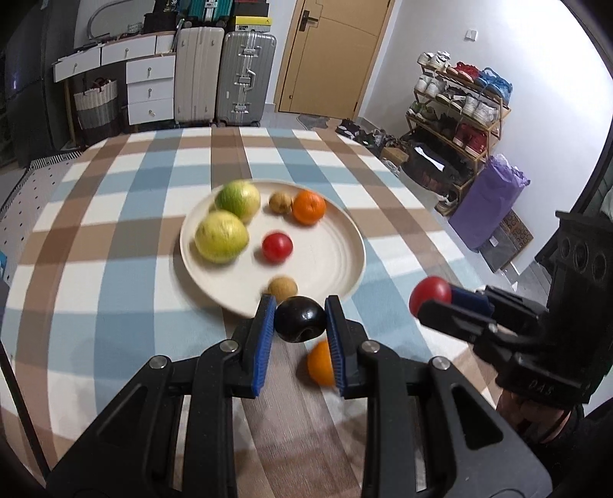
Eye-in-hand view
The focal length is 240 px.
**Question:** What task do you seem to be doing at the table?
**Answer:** Moving fruit to or from a plate

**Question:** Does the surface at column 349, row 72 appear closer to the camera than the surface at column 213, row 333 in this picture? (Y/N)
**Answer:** N.

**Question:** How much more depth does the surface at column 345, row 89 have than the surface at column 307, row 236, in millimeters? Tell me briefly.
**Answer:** Around 1732 millimetres, I think.

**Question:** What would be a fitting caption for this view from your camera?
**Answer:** A black gripper holds a dark round fruit over a checked tablecloth, near a white plate of fruit.

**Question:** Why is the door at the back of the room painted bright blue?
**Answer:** The door at the back isn't blue; it's a light brown wood colour.

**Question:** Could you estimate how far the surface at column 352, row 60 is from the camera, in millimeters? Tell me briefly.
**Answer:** Estimated at 1773 millimetres.

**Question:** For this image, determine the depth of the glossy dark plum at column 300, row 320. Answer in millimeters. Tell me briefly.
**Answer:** Roughly 111 millimetres.

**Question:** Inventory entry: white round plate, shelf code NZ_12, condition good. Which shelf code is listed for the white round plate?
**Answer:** NZ_12

